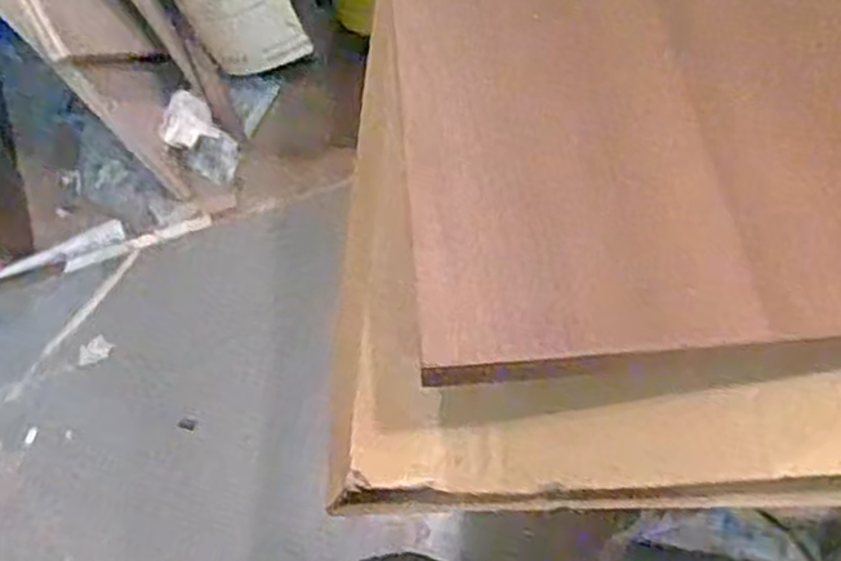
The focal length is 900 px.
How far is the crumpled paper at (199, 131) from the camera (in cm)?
116.8
